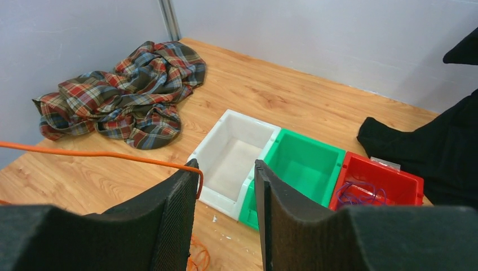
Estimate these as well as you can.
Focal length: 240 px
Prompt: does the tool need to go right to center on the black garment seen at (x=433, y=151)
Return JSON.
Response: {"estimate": true}

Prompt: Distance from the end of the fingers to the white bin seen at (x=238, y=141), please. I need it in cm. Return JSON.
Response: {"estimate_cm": 40}

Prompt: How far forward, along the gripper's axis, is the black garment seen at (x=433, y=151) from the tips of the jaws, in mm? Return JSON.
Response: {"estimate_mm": 167}

